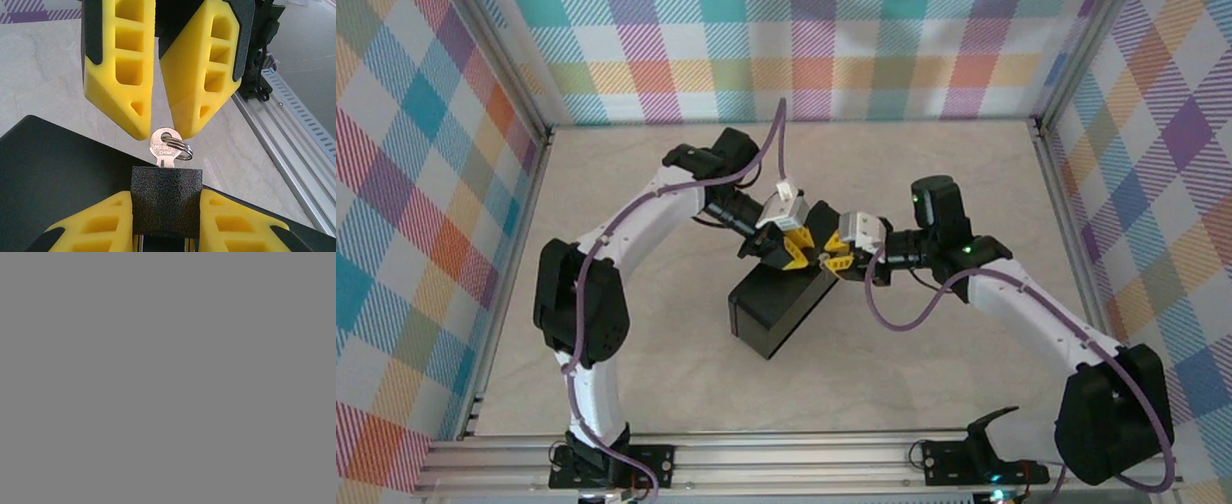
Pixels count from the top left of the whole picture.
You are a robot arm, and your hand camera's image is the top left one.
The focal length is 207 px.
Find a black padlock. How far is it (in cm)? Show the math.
Location: (166, 210)
Endpoints: (163, 235), (167, 168)
Size in pixels = √((167 - 163)² + (235 - 168)²) = 67 px
Actual size ≈ 2.6 cm
Distance = focal length × actual size / size in pixels = 207 × 2.6 / 67 = 8.0 cm
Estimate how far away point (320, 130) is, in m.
0.385
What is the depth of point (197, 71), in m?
0.093
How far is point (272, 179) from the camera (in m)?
0.321
